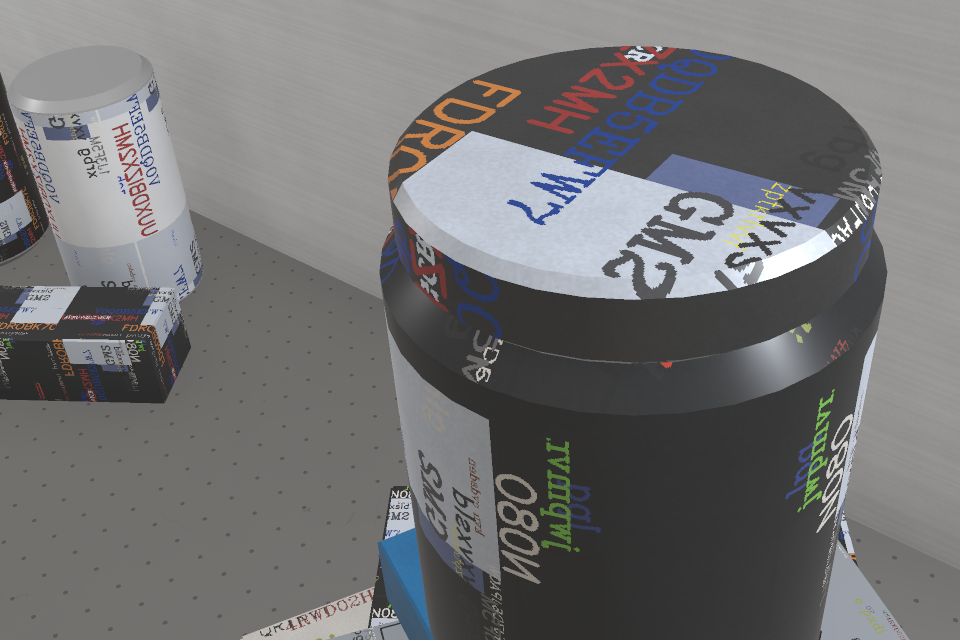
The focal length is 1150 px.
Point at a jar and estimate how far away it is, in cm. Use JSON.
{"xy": [631, 344], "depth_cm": 16.0}
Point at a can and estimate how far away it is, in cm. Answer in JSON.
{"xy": [107, 169], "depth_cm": 52.6}
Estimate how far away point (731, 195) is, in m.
0.171
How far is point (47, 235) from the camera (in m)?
0.649
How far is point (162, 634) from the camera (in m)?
0.424
